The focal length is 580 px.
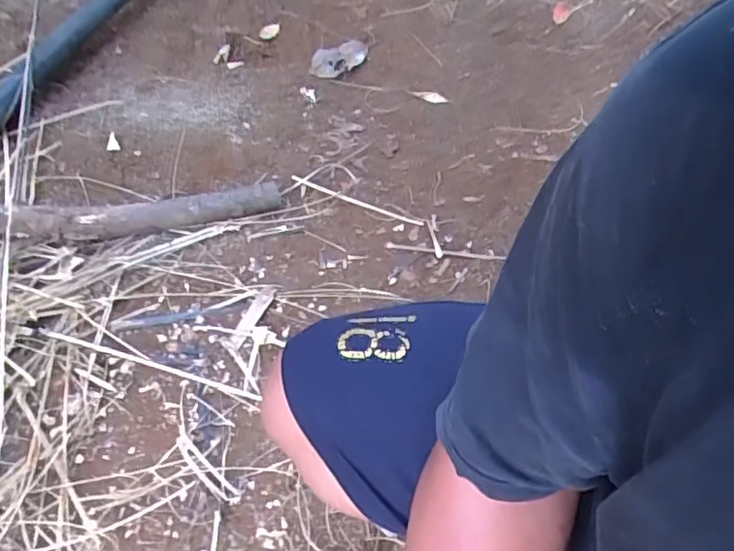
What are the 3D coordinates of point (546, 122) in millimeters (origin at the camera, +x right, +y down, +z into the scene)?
(345, -294, 1124)

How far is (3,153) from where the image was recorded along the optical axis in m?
1.030

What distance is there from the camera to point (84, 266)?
95.4 cm

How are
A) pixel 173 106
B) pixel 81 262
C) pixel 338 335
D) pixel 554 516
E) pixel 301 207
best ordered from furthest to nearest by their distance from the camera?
pixel 173 106, pixel 301 207, pixel 81 262, pixel 338 335, pixel 554 516

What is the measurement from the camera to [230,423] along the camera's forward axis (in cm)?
81.9

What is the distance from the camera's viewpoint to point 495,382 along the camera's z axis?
11.75 inches

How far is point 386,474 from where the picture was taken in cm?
45.1

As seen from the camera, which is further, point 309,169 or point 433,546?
point 309,169

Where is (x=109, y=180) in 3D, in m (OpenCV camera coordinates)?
(-0.467, -0.171, 1.058)

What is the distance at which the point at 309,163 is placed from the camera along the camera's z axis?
3.535ft

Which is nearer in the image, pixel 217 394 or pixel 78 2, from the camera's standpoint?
pixel 217 394

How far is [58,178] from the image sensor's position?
104.9 centimetres

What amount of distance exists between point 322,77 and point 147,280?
1.876ft

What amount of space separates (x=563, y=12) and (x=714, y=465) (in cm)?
124.7

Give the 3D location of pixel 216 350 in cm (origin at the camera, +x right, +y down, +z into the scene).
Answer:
(-22.6, 11.3, 87.5)

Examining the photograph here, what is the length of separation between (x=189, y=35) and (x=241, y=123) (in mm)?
317

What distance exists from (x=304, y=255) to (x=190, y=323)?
8.24 inches

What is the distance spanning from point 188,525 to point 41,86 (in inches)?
33.37

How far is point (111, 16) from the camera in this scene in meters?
1.233

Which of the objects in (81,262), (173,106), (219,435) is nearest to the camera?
(219,435)

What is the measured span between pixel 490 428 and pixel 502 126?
0.882 meters

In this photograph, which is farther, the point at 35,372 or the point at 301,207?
the point at 301,207

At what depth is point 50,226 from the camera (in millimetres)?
909
